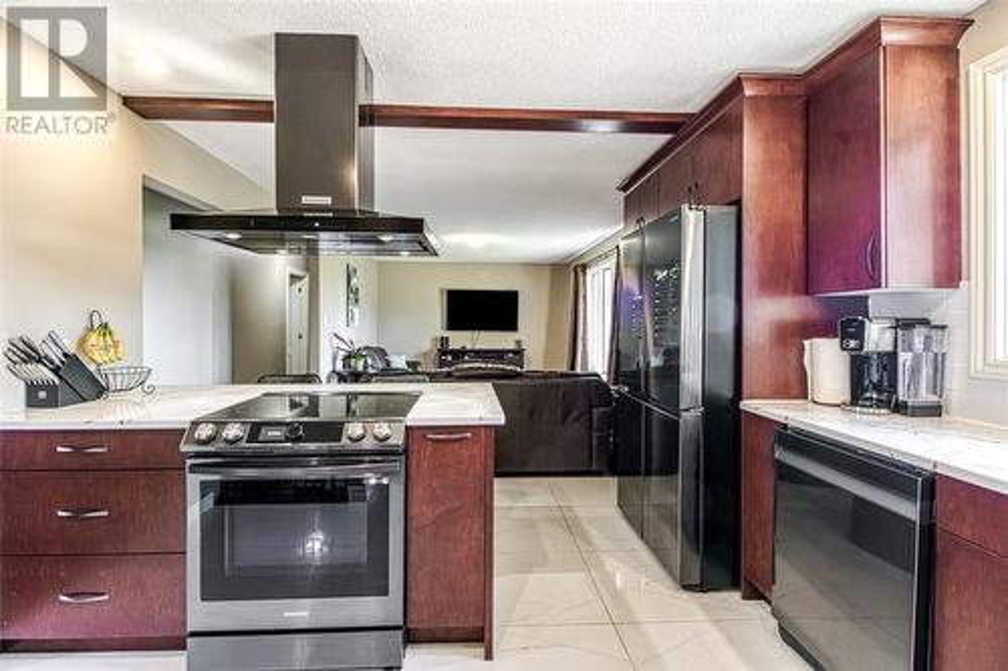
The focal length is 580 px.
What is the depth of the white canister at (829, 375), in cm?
248.4
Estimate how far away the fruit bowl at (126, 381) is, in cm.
273.6
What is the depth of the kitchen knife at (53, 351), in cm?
235.2
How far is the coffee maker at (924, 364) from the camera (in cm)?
222.5
